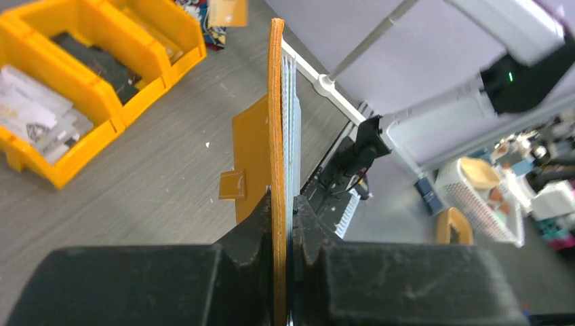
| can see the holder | yep |
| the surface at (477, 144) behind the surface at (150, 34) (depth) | 28.5 centimetres |
